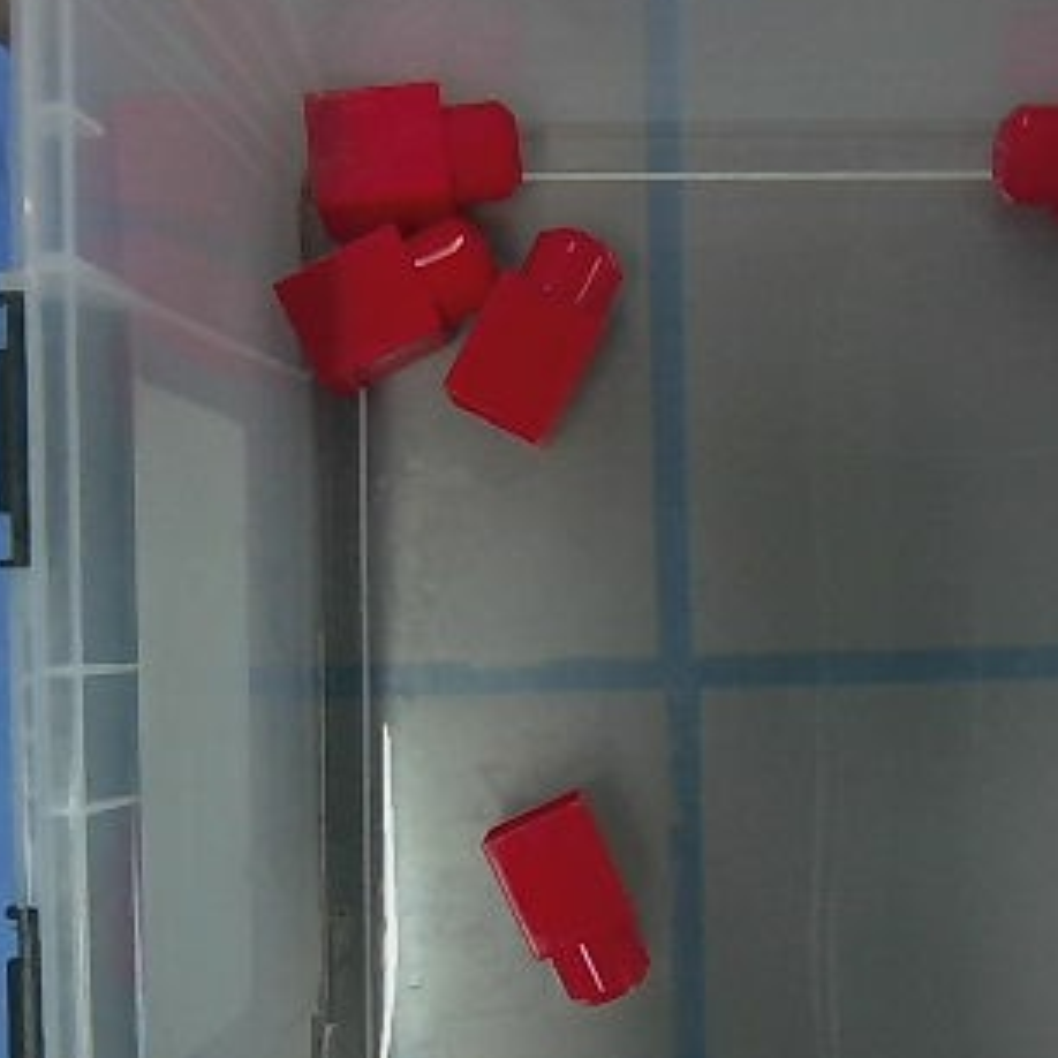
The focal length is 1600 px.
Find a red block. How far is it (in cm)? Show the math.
Position in the image: (575, 911)
Edges: (529, 814), (613, 996)
Apparent span = √((613 - 529)² + (996 - 814)²) = 200 px
Real span ≈ 5.6 cm
Depth = focal length · real span / apparent span = 1600 · 5.6 / 200 = 44.8 cm
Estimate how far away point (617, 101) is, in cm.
45.6
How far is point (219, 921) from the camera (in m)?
0.390
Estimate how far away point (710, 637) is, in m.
0.473
